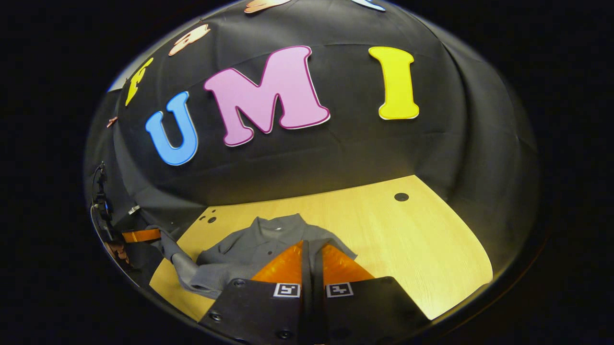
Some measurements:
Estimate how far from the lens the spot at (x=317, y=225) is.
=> 18.4 in
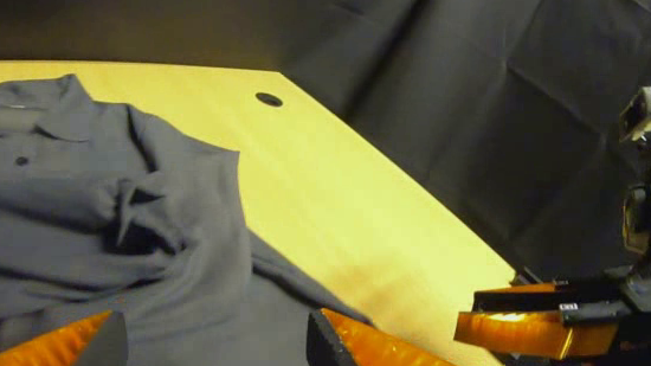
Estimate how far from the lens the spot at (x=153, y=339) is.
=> 9.1 in
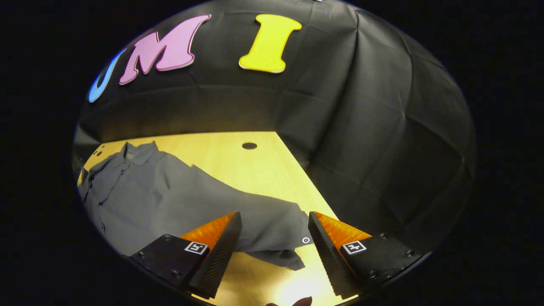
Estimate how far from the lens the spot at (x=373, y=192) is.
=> 16.0 in
